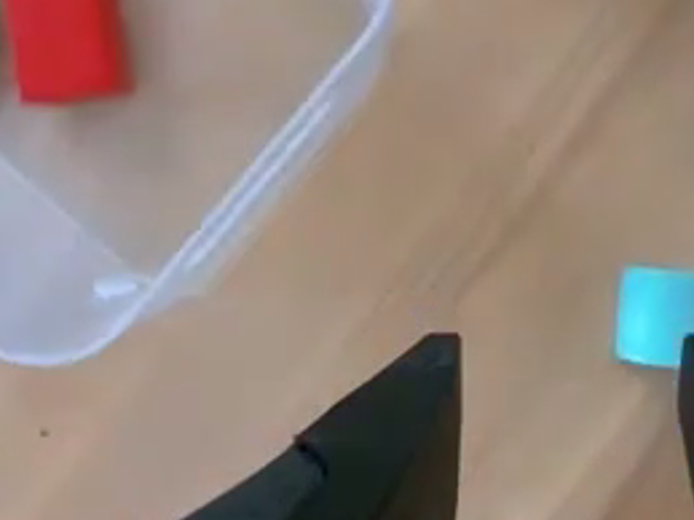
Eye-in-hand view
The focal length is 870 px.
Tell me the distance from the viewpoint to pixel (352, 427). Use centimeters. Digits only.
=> 8.0
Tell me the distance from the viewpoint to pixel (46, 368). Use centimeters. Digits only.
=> 30.9
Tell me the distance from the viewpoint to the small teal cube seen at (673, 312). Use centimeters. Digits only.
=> 25.8
